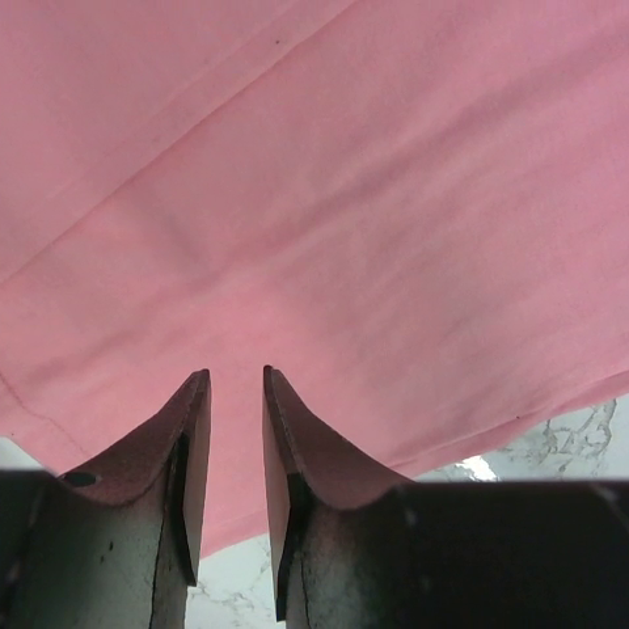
Operator: Sideways move to line up with the pink cloth located at column 84, row 202, please. (Unit: centimeters) Roughly is fine. Answer in JSON. Positive means right.
Robot: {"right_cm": -5}
Operator: I want to know how far the pink cloth located at column 84, row 202 is from the camera. (Unit: centimeters) Roughly is fine. Answer in JSON.
Robot: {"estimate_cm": 18}
